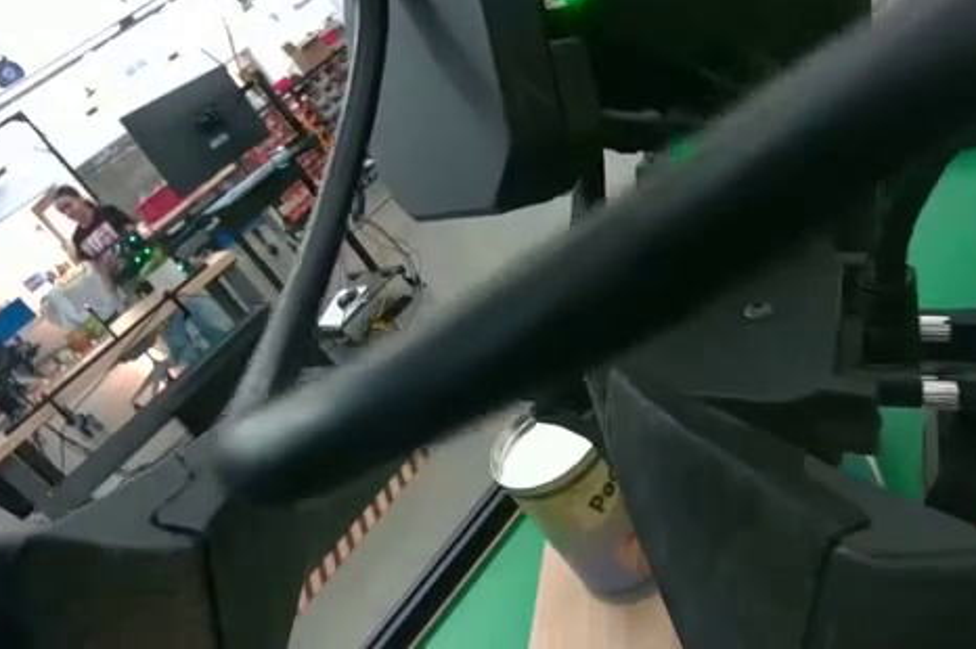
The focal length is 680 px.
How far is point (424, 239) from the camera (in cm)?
418.8
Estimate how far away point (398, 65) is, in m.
0.140
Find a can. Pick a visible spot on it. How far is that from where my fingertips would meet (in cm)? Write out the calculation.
Where the fingertips would meet: at (471, 396), depth ≈ 11.0 cm
Can: at (553, 472), depth ≈ 34.5 cm
Ahead = object depth − fingertip depth = 34.5 − 11.0 = 23.5 cm
Right of the fingertips ≈ 6.4 cm
Down from the fingertips ≈ 8.0 cm
Distance = √(ahead² + right² + down²) = √(23.5² + 6.4² + 8.0²) = 25.6 cm
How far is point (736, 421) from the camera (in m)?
0.084
